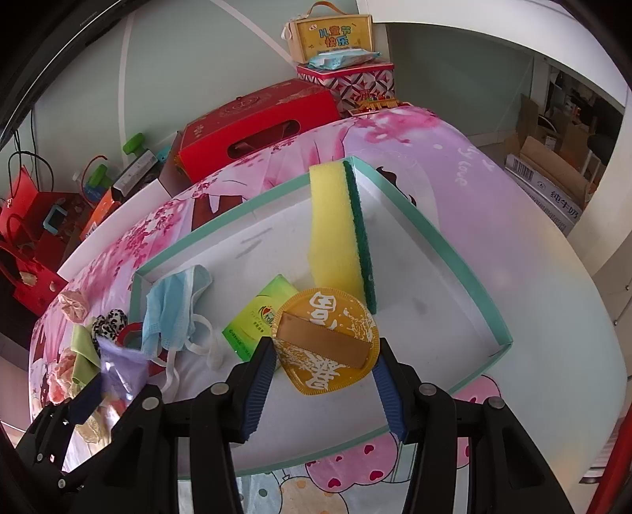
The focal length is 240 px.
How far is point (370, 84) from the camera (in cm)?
43.7
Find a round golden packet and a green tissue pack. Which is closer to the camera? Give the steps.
Round golden packet: at (328, 340), depth ≈ 10.4 cm
Green tissue pack: at (257, 312), depth ≈ 17.0 cm
Compare the depths: 10.4 < 17.0
Closer: round golden packet
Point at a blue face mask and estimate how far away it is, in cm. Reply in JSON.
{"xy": [174, 308], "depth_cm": 18.5}
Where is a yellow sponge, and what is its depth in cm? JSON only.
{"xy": [336, 229], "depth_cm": 13.1}
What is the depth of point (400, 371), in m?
0.086
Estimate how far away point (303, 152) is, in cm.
31.3
